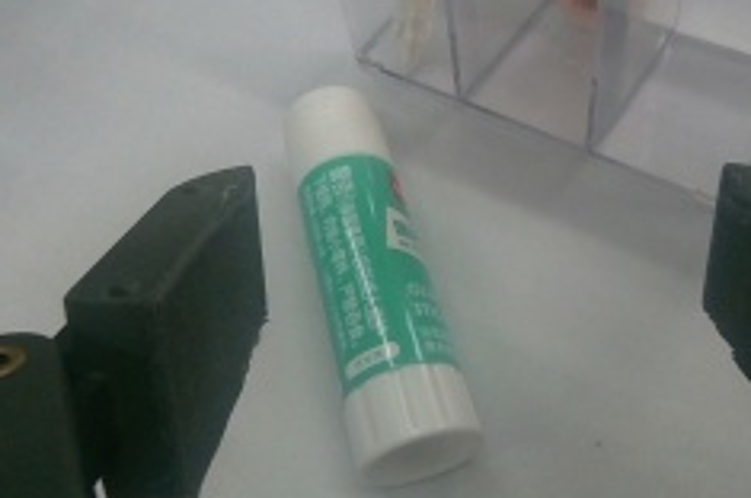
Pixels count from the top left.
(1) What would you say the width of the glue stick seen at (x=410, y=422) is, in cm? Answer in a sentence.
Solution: From the image, the width of the glue stick seen at (x=410, y=422) is estimated at 2.2 centimetres.
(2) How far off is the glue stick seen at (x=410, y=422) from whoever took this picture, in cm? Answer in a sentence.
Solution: The distance from the camera to the glue stick seen at (x=410, y=422) is 12.6 centimetres.
